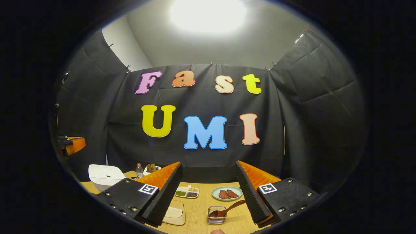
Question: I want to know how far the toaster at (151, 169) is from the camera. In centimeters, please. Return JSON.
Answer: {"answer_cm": 55.0}

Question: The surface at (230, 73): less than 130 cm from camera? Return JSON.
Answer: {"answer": true}

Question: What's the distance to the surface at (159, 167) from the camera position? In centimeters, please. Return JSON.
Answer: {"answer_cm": 64.9}

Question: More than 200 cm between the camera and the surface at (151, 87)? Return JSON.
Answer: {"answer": false}

